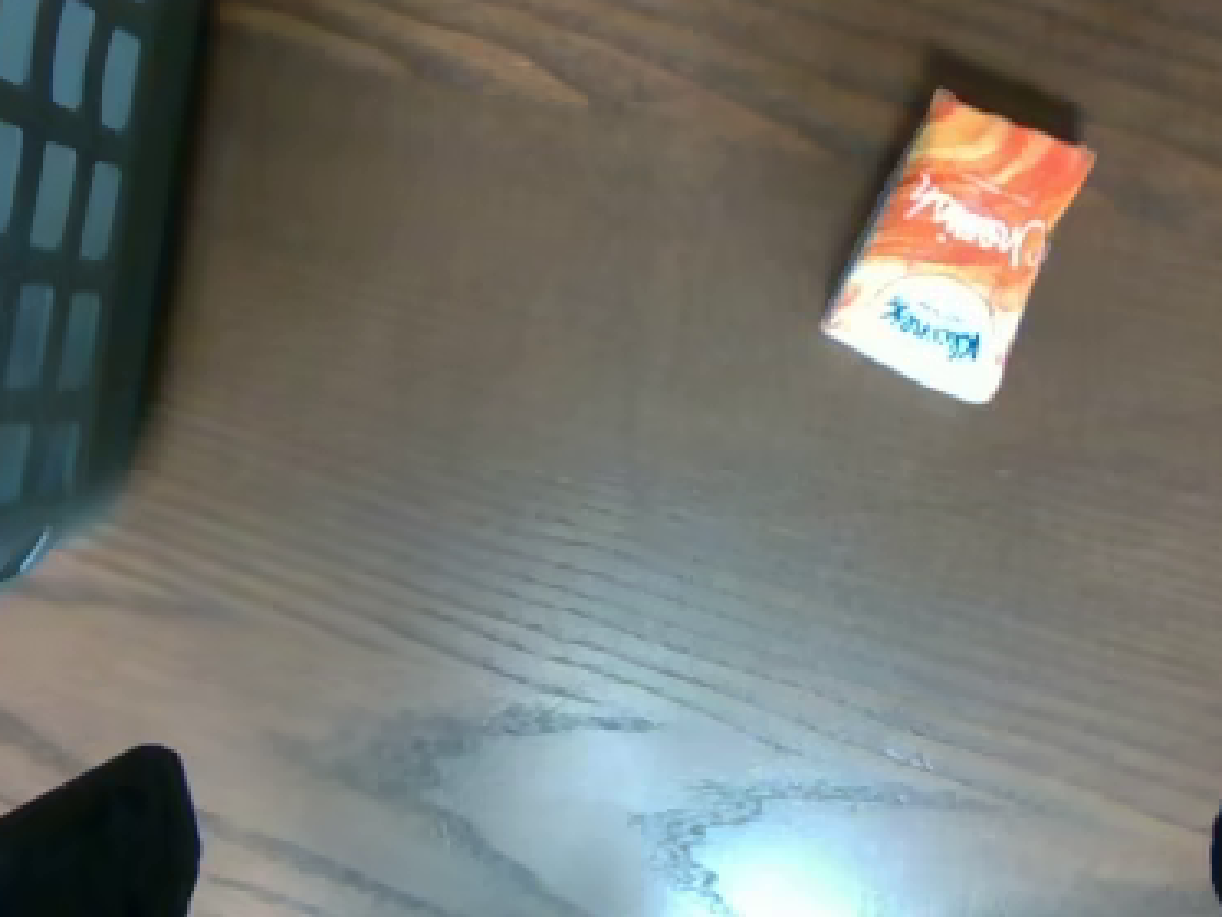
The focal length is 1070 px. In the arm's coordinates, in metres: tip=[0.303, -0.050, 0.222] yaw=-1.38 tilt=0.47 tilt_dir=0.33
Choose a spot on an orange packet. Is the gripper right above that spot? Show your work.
Orange packet: pixel (931, 300)
Spot straight below the gripper: (751, 547)
Gap right in the image ≈ 0.048 m
Gap up in the image ≈ 0.071 m
Image right, in the arm's axes = (cos(yaw), sin(yaw)) = (cos(-1.38), sin(-1.38)) = (0.190, -0.982)
Image up, in the arm's axes = (-sin(yaw), cos(yaw)) = (0.982, 0.190)
Move = gap right · image right + gap up · image up = 0.048 · (0.190, -0.982) + 0.071 · (0.982, 0.190) = (0.079, -0.034) m
Goal = tip + move = (0.303, -0.050) + (0.079, -0.034) = (0.382, -0.084) m
Distance to move = √(0.079² + (-0.034)²) = 0.086 m
Lined up (within 0.02 m)? 0.086 ≥ 0.02, so no
